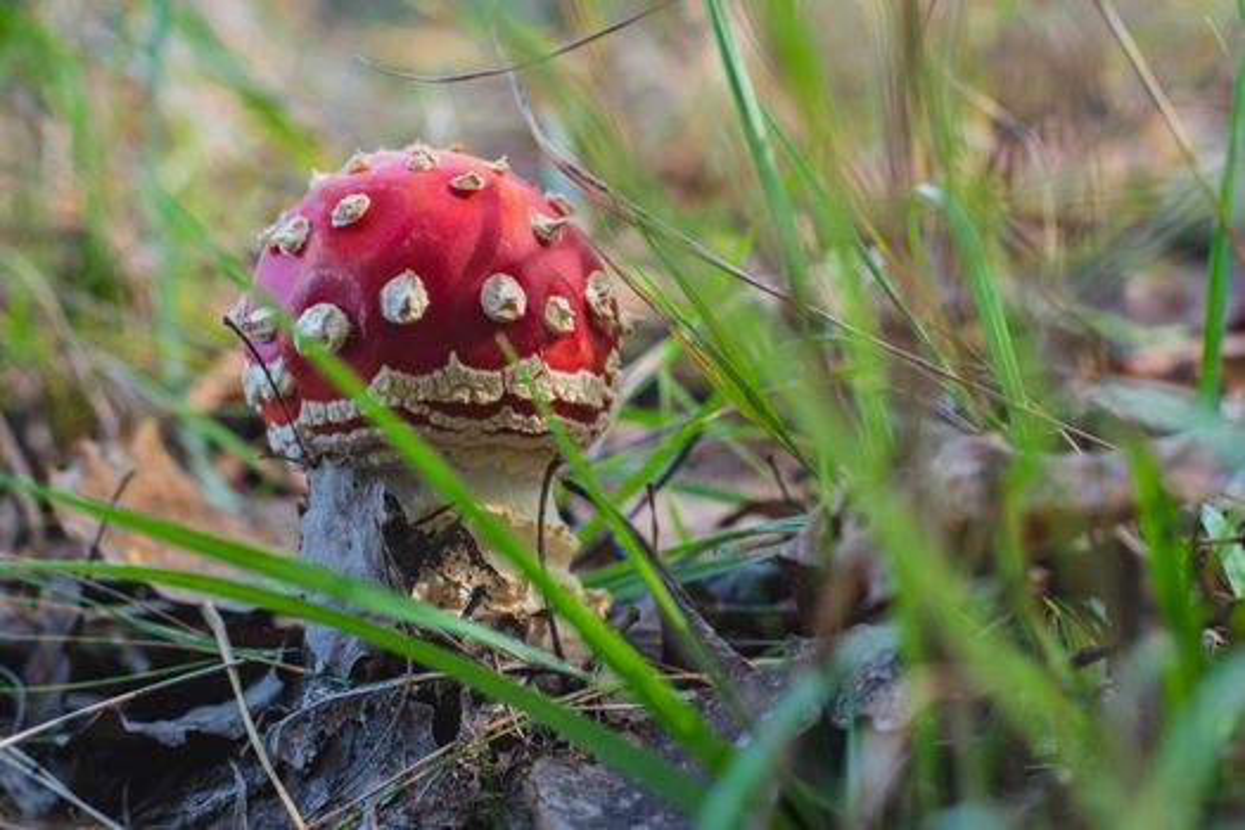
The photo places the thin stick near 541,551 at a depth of 299mm.
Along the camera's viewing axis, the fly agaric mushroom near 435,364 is 304mm out.
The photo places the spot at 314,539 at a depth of 329mm.
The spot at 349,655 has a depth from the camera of 310mm.
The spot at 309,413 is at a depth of 310mm.
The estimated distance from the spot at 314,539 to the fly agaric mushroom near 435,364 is 44mm.
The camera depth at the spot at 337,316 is 304mm.
